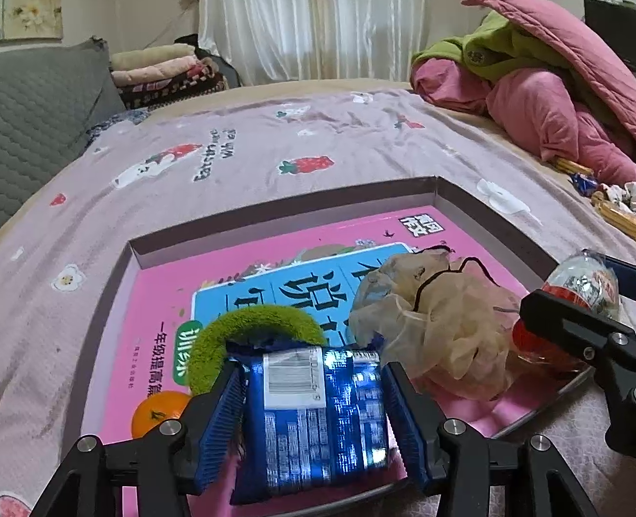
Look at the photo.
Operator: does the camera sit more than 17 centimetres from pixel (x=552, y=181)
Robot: Yep.
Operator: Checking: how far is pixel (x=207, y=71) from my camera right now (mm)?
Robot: 1477 millimetres.
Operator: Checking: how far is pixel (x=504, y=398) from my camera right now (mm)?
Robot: 120 millimetres.
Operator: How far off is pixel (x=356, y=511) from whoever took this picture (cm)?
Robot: 9.0 centimetres.
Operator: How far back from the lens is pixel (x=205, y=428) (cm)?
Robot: 6.9 centimetres.
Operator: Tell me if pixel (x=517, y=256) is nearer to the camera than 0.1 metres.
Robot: Nope.
